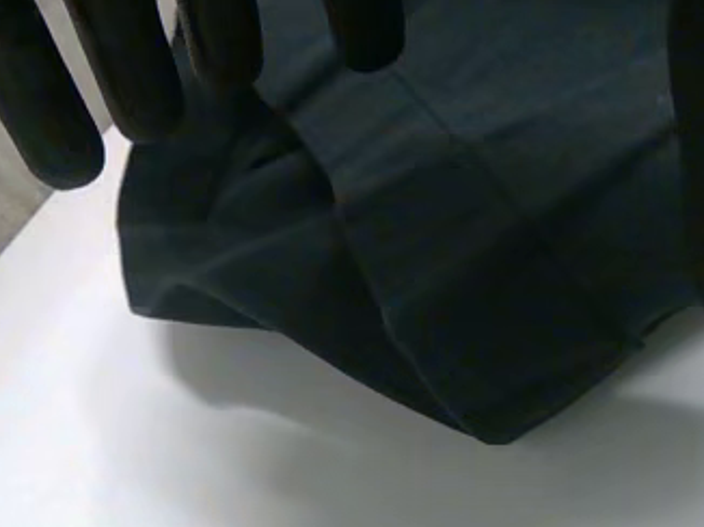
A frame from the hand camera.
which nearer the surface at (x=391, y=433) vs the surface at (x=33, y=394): surface at (x=391, y=433)
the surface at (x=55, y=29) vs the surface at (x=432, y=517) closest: surface at (x=432, y=517)
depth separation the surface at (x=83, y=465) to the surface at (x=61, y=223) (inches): 9
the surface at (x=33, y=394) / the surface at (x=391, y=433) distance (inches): 8
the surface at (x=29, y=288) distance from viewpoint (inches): 17
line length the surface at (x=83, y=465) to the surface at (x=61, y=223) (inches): 10
